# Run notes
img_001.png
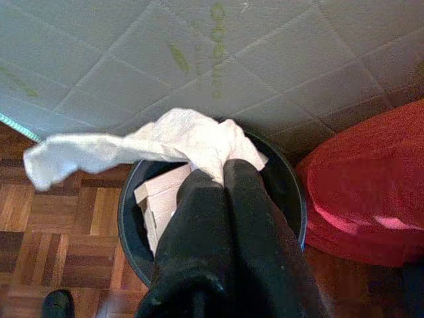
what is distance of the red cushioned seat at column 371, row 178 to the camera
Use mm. 288 mm
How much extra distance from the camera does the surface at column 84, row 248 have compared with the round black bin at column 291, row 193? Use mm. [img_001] 245 mm
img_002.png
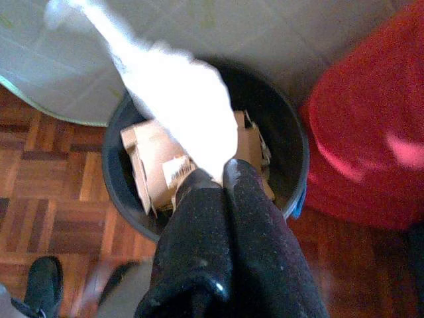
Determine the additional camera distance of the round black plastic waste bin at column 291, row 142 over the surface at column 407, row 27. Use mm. 212 mm
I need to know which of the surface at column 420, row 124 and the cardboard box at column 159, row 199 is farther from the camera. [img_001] the cardboard box at column 159, row 199
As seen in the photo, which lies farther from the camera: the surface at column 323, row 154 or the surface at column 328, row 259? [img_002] the surface at column 328, row 259
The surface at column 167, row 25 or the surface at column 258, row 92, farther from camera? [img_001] the surface at column 258, row 92
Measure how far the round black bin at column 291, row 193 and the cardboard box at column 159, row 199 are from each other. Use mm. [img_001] 247 mm
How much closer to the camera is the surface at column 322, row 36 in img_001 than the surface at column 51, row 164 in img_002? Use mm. 429 mm
